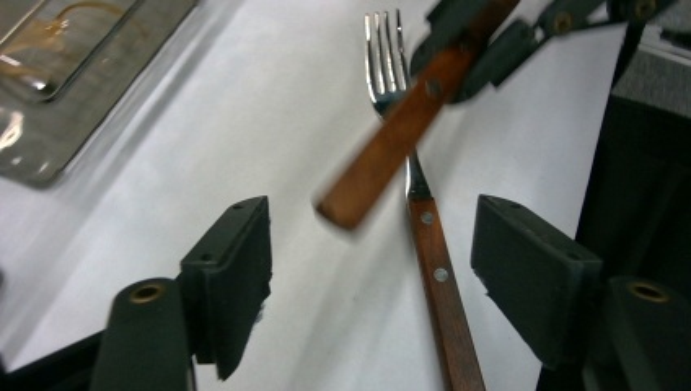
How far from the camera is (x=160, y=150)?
18.6 centimetres

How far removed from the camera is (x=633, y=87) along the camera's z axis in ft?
2.998

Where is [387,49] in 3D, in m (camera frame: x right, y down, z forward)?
(0.025, -0.086, 0.208)

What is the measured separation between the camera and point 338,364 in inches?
6.15

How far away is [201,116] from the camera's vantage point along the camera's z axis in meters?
0.193

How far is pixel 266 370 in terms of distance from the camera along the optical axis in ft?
0.508

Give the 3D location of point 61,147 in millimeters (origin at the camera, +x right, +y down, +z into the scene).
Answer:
(-139, -24, 172)

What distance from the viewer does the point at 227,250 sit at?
0.072 metres

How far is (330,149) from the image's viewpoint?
0.188 meters

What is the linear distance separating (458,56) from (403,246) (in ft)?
0.290

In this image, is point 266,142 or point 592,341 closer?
point 592,341

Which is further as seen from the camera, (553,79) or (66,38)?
(553,79)

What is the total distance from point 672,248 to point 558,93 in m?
0.105

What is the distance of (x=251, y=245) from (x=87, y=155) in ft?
0.511

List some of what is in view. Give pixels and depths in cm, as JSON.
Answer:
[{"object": "fork tines", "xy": [383, 49], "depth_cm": 20.8}, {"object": "wooden handle", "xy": [391, 136], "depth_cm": 12.9}]

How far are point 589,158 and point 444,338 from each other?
0.412 feet

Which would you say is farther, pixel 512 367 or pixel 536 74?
pixel 536 74

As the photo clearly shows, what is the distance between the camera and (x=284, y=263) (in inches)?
6.67
